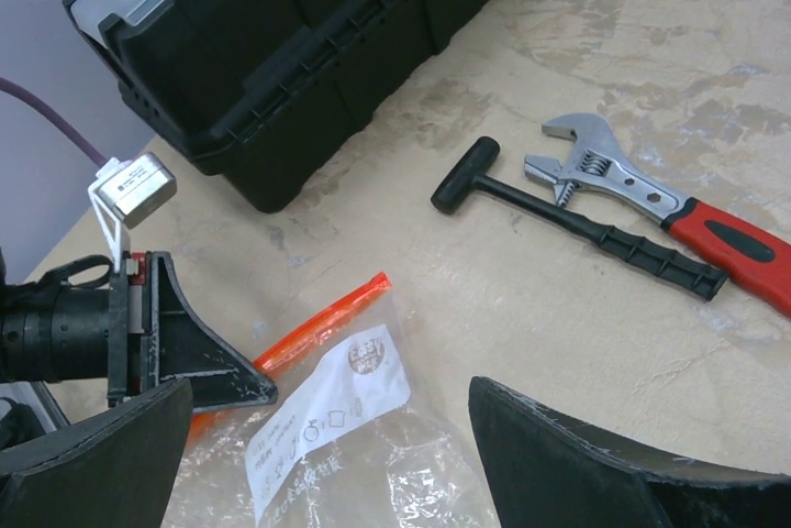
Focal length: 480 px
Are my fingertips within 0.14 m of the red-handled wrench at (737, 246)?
No
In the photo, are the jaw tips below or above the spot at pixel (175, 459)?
Above
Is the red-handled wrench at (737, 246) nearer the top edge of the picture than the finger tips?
Yes
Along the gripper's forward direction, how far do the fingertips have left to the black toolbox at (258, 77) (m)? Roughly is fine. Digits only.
0.30
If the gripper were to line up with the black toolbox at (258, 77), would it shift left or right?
left
